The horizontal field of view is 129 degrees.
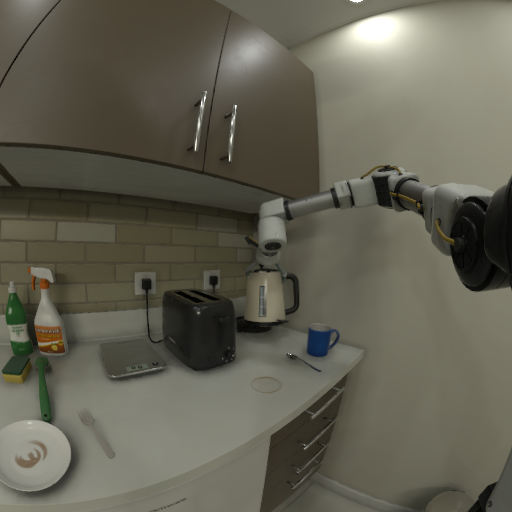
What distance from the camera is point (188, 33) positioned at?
15.76 inches

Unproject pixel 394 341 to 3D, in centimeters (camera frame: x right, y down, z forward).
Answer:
(47.2, 29.1, 63.5)

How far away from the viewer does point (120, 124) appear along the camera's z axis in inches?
13.69

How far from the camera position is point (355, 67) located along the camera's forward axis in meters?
0.686

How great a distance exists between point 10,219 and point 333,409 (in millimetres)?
1323

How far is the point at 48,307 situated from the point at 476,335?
1.276 m

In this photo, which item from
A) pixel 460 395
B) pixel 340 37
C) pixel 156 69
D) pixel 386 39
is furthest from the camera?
pixel 340 37

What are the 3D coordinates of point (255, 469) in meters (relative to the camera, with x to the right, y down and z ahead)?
(-0.001, 0.498, 0.362)

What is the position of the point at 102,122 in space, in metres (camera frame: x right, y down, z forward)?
(-0.303, -0.264, 0.320)

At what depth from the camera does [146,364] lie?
521 mm

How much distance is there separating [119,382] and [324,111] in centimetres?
121.3

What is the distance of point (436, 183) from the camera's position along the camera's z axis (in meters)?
0.536

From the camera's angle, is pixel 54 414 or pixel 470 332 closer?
pixel 54 414

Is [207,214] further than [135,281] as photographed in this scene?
Yes

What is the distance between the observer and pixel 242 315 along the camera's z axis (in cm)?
110.3

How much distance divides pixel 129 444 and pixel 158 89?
72.2 cm

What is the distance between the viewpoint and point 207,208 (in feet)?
3.099

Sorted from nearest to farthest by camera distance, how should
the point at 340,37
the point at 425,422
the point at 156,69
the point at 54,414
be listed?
the point at 54,414 → the point at 156,69 → the point at 425,422 → the point at 340,37

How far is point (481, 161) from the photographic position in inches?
16.02

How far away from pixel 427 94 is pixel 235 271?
1.126 metres

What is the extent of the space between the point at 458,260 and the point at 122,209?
34.79 inches

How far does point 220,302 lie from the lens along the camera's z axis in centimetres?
61.9

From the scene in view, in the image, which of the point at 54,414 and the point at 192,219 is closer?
the point at 54,414
